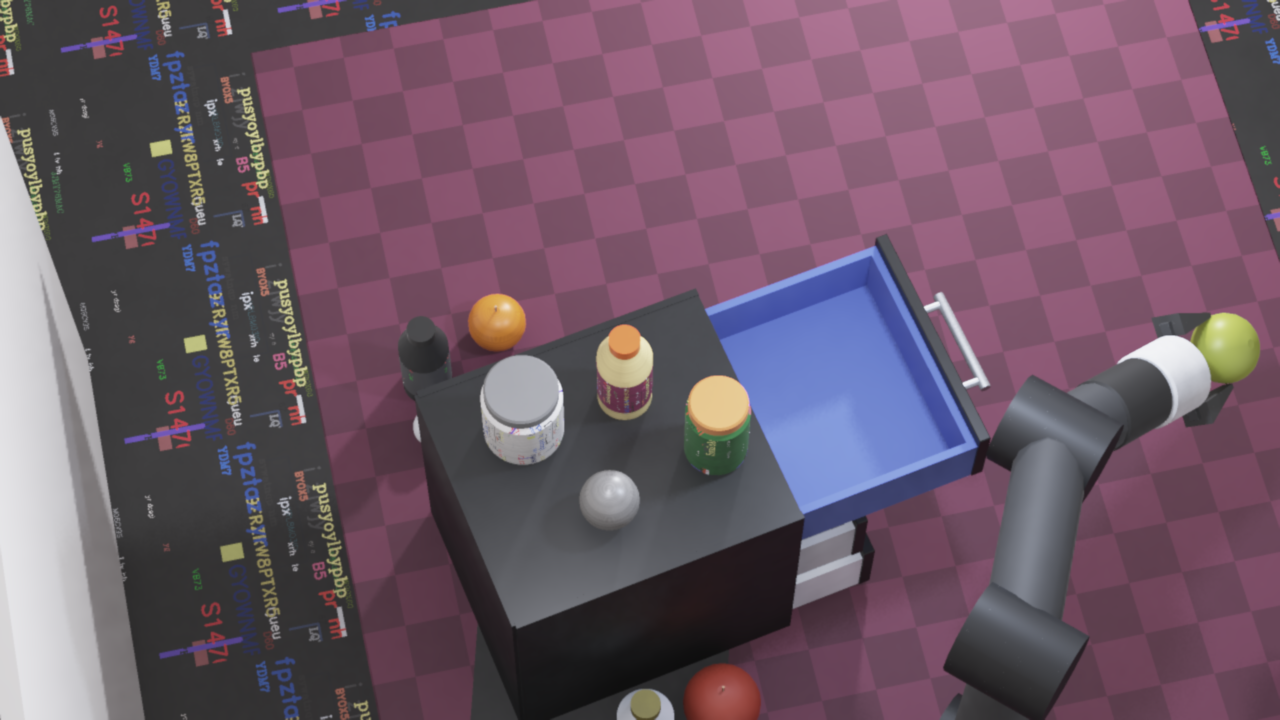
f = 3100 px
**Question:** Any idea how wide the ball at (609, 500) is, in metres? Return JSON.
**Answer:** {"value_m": 0.06}

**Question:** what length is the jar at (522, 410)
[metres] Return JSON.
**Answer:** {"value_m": 0.11}

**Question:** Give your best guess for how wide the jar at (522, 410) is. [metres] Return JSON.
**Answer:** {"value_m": 0.07}

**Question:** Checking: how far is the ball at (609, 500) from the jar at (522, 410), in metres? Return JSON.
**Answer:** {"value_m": 0.12}

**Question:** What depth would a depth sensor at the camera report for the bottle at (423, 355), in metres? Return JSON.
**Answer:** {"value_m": 3.22}

